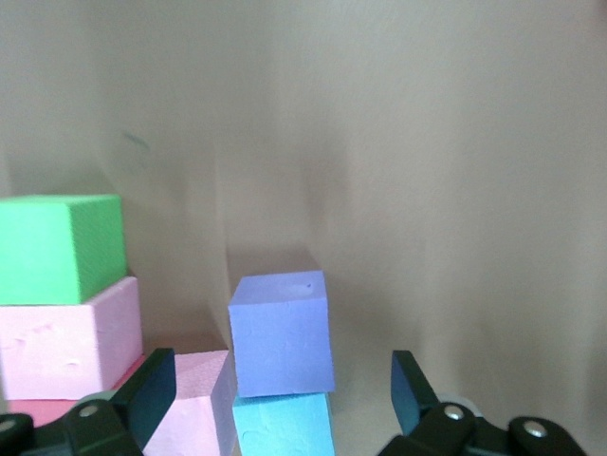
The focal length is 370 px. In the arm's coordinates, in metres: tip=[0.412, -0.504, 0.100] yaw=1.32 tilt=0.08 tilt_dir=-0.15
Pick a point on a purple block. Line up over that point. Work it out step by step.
Purple block: at (279, 311)
Where the gripper would land: (287, 328)
Offset right in the image ≈ -0.005 m
Offset up in the image ≈ 0.010 m
Image right, in the arm's axes = (cos(yaw), sin(yaw)) = (cos(1.32), sin(1.32)) = (0.248, 0.969)
Image up, in the arm's axes = (-sin(yaw), cos(yaw)) = (-0.969, 0.248)
Move = offset right × image right + offset up × image up = -0.005 × (0.248, 0.969) + 0.010 × (-0.969, 0.248) = (-0.011, -0.002) m
Target = tip + move = (0.412, -0.504) + (-0.011, -0.002) = (0.401, -0.506) m
Distance to move = √((-0.011)² + (-0.002)²) = 0.011 m
Lined up before moving (within 0.02 m)? 0.011 < 0.02, so yes
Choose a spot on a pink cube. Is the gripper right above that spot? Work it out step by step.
Pink cube: at (62, 351)
Where the gripper would land: (287, 328)
Offset right in the image ≈ -0.135 m
Offset up in the image ≈ -0.015 m
Image right, in the arm's axes = (cos(yaw), sin(yaw)) = (cos(1.32), sin(1.32)) = (0.248, 0.969)
Image up, in the arm's axes = (-sin(yaw), cos(yaw)) = (-0.969, 0.248)
Move = offset right × image right + offset up × image up = -0.135 × (0.248, 0.969) + (-0.015) × (-0.969, 0.248) = (-0.019, -0.135) m
Target = tip + move = (0.412, -0.504) + (-0.019, -0.135) = (0.393, -0.639) m
Distance to move = √((-0.019)² + (-0.135)²) = 0.136 m
Lined up (within 0.02 m)? 0.136 ≥ 0.02, so no
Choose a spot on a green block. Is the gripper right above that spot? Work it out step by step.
Green block: at (62, 242)
Where the gripper would land: (287, 328)
Offset right in the image ≈ -0.127 m
Offset up in the image ≈ 0.050 m
Image right, in the arm's axes = (cos(yaw), sin(yaw)) = (cos(1.32), sin(1.32)) = (0.248, 0.969)
Image up, in the arm's axes = (-sin(yaw), cos(yaw)) = (-0.969, 0.248)
Move = offset right × image right + offset up × image up = -0.127 × (0.248, 0.969) + 0.050 × (-0.969, 0.248) = (-0.080, -0.111) m
Target = tip + move = (0.412, -0.504) + (-0.080, -0.111) = (0.332, -0.615) m
Distance to move = √((-0.080)² + (-0.111)²) = 0.137 m
Lined up (within 0.02 m)? 0.137 ≥ 0.02, so no
